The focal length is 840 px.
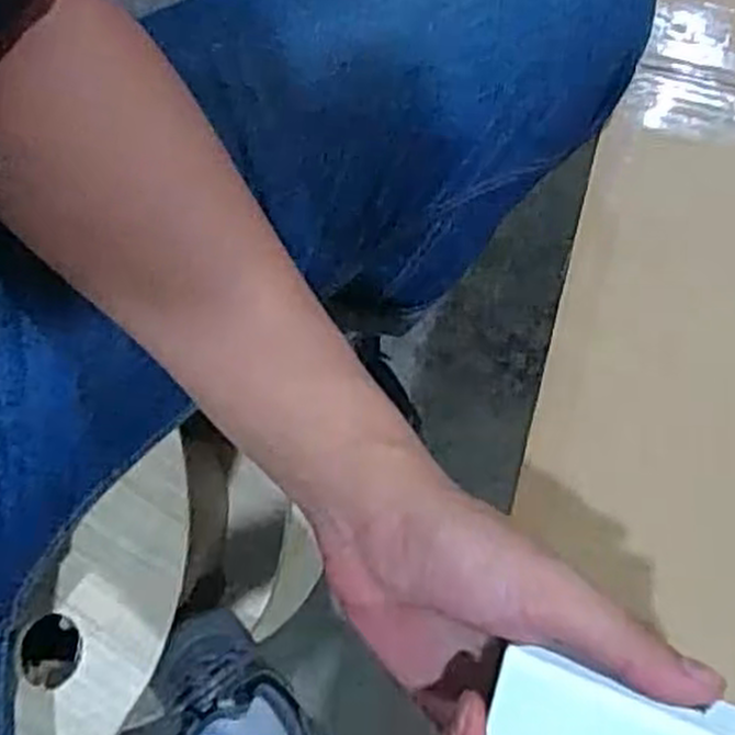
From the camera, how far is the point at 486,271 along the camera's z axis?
1.201m

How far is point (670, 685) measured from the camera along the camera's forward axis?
12.14 inches

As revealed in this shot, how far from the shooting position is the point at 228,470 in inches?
33.89

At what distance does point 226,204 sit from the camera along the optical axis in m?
0.350

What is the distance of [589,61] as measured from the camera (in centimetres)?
41.2

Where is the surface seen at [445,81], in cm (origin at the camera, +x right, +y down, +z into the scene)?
(3.9, -14.2, 39.2)

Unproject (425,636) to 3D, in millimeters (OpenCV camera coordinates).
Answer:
(24, 97, 354)

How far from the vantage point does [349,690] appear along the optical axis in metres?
1.143

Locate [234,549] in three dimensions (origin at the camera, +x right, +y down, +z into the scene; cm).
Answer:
(-12.0, 15.4, 85.2)

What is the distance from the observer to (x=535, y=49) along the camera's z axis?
1.300 feet

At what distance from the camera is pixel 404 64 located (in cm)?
39.0

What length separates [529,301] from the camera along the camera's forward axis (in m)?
1.184

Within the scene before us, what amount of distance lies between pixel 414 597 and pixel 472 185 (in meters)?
0.215

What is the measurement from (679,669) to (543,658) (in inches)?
1.79

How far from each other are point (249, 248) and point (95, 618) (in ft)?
0.950
